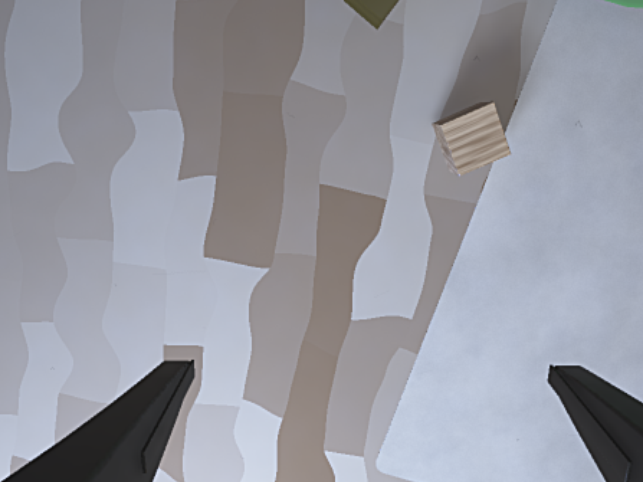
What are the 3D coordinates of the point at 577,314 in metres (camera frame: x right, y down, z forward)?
(0.197, 0.057, 0.430)

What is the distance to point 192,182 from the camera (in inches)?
16.29

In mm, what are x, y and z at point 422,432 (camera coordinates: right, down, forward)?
(84, 159, 456)

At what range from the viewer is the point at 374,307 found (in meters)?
0.433

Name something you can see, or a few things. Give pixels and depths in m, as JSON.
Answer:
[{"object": "block", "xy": [472, 138], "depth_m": 0.368}]

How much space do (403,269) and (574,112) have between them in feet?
0.526

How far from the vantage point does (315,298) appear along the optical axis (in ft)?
1.418

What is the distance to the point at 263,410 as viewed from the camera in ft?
1.494

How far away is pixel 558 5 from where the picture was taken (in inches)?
15.04

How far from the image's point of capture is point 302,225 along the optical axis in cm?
41.9

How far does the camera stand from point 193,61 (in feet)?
1.296

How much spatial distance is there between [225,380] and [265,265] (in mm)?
104

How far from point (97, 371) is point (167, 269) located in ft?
0.360

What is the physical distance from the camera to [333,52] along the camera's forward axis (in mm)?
392

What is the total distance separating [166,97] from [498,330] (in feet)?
0.993

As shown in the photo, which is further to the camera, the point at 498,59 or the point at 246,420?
the point at 246,420
